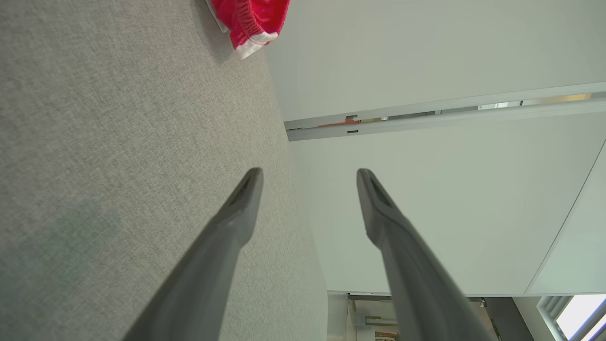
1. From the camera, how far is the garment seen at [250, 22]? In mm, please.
198 mm.
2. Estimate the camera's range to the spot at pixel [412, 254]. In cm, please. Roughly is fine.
7 cm.
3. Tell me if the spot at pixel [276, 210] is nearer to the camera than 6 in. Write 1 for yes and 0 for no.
0
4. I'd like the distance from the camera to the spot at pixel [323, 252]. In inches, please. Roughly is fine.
44 in.
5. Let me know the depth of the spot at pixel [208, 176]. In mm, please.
207 mm.
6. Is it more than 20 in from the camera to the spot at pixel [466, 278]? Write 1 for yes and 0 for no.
1
